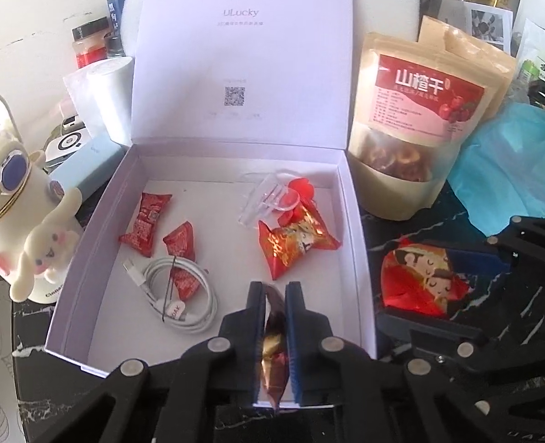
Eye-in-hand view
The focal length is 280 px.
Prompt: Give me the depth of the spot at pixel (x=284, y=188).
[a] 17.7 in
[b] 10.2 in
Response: [b] 10.2 in

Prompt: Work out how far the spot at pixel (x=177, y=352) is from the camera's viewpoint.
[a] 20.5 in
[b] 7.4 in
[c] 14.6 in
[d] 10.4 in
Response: [b] 7.4 in

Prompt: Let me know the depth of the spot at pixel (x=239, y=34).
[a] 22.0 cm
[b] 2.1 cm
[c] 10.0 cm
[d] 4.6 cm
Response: [a] 22.0 cm

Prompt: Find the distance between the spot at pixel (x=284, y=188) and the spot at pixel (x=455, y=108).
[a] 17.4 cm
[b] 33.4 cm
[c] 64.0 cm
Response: [a] 17.4 cm

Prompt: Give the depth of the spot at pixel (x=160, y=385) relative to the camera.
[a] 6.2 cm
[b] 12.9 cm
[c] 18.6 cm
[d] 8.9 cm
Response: [a] 6.2 cm

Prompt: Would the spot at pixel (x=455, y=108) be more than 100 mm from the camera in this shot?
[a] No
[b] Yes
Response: [b] Yes

